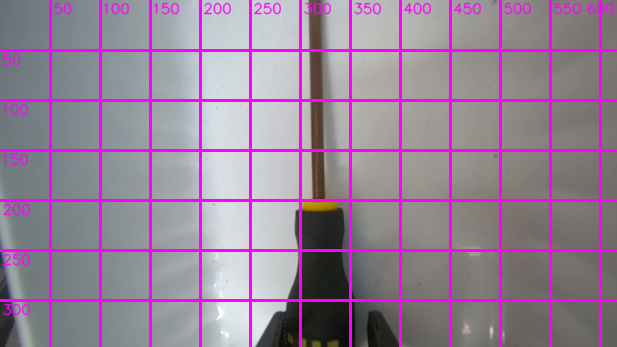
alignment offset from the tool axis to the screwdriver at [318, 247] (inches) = left 0.2, then up 1.2
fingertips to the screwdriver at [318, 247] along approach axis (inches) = 0.3
